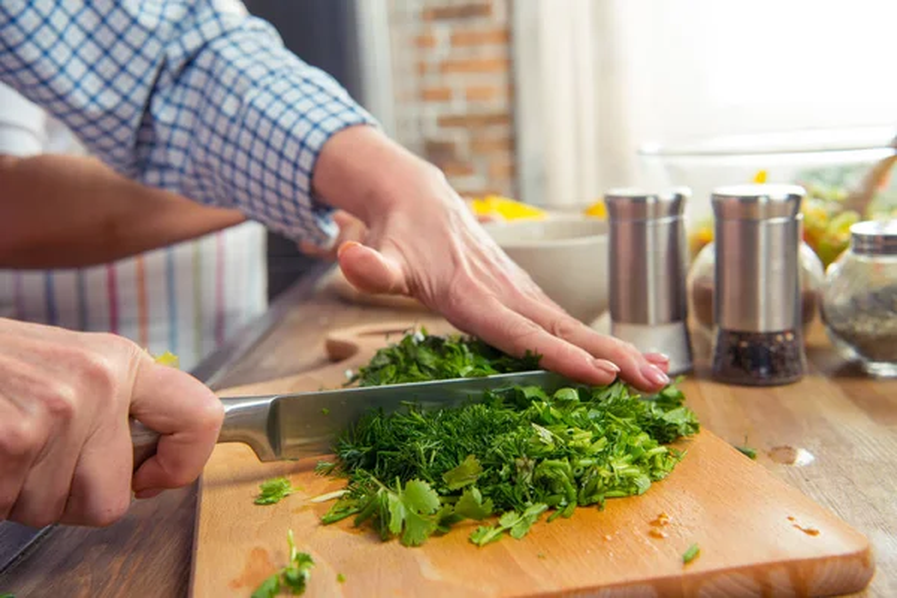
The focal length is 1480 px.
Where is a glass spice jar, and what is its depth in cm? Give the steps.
Position in the image: (707, 287)
Edge pixels: (688, 293), (824, 280)
Span in pixels = √((824 − 688)² + (293 − 280)²) = 137 px
Real span ≈ 10.5 cm
Distance from the camera = focal length × real span / span in pixels = 1480 × 10.5 / 137 = 113.4 cm
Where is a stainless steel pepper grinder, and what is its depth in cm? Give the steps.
Position in the image: (757, 284)
Edge pixels: (757, 186), (758, 384)
Span in pixels = √((758 − 757)² + (384 − 186)²) = 198 px
Real span ≈ 13.4 cm
Distance from the camera = focal length × real span / span in pixels = 1480 × 13.4 / 198 = 100.2 cm
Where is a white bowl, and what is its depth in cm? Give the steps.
Position in the image: (561, 259)
Edge pixels: (486, 223), (607, 295)
Span in pixels = √((607 − 486)² + (295 − 223)²) = 141 px
Real span ≈ 11.0 cm
Distance from the camera = focal length × real span / span in pixels = 1480 × 11.0 / 141 = 115.5 cm
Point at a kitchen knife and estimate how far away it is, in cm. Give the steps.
Position in the image: (334, 413)
Edge pixels: (133, 446), (573, 383)
Span in pixels = √((573 − 133)² + (446 − 383)²) = 444 px
Real span ≈ 26.4 cm
Distance from the camera = focal length × real span / span in pixels = 1480 × 26.4 / 444 = 88.0 cm
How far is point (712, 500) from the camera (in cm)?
81.1
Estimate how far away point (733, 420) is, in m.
0.950
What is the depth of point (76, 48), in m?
1.163
